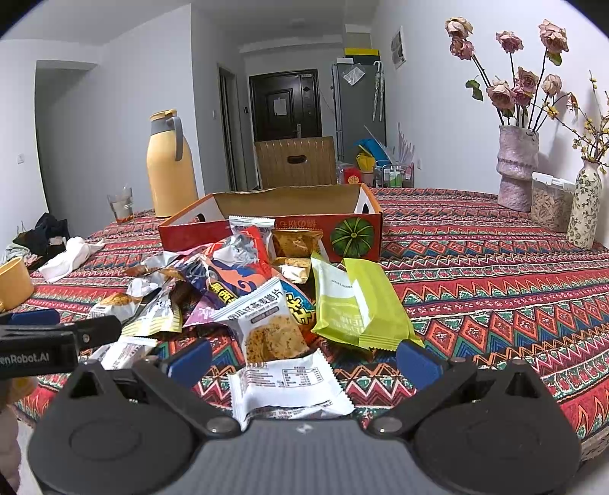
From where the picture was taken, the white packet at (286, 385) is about 18.5 centimetres away.
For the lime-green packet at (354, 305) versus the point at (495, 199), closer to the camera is the lime-green packet at (354, 305).
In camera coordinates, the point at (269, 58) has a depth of 378.7 centimetres.
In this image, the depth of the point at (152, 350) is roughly 24.6 centimetres.
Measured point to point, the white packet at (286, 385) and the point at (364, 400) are 5.7 centimetres apart.
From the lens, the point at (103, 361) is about 21.3 centimetres away.
